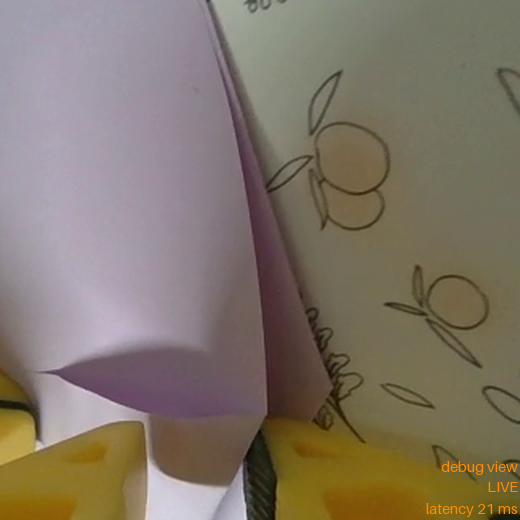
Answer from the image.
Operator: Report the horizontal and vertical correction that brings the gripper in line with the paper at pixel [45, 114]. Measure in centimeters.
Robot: Left 2.5 centimetres, then up 4.2 centimetres.
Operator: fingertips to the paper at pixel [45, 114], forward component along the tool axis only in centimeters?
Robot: Approx. 3.0 centimetres.
